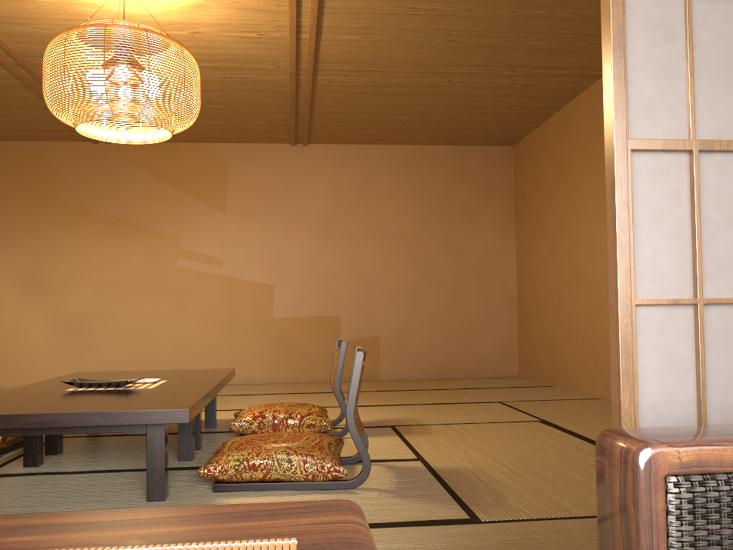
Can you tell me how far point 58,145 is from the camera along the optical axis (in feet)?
22.8

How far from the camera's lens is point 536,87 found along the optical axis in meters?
5.53

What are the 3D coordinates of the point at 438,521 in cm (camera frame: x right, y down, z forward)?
(24, 82, 224)

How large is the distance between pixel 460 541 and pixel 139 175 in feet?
19.3

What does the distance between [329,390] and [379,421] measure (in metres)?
1.97

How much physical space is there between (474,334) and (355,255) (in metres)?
1.52

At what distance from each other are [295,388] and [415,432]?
278cm

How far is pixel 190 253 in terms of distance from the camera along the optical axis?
23.0ft

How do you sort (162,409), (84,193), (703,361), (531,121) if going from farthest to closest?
(84,193)
(531,121)
(162,409)
(703,361)

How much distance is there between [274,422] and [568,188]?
355 cm

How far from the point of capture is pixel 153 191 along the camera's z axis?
7009 mm

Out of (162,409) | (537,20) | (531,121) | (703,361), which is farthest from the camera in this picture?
(531,121)

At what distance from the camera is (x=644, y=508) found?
807 millimetres

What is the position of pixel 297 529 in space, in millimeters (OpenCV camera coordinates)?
(-61, 223, 592)

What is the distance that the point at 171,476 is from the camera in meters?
2.94

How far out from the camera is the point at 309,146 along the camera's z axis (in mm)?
7210

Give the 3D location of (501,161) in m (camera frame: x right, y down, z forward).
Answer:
(1.47, -1.22, 7.42)

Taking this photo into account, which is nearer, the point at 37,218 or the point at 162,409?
the point at 162,409

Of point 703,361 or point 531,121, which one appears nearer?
point 703,361

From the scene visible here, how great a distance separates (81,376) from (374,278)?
3704 mm

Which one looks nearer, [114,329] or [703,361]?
[703,361]

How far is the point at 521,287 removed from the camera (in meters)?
7.19

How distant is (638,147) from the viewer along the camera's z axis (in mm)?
1281
